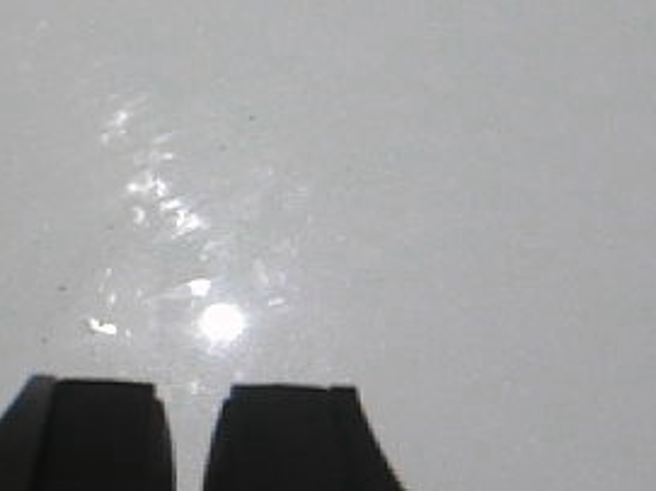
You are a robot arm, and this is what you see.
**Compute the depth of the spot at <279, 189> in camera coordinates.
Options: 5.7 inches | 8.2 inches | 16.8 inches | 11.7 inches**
16.8 inches

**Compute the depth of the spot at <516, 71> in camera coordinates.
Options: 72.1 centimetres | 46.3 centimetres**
46.3 centimetres

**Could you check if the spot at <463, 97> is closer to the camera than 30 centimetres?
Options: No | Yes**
No

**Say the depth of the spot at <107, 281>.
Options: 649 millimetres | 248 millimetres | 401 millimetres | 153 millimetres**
401 millimetres

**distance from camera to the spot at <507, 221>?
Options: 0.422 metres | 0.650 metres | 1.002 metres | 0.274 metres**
0.422 metres

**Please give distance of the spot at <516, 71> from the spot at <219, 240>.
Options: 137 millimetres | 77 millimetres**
137 millimetres

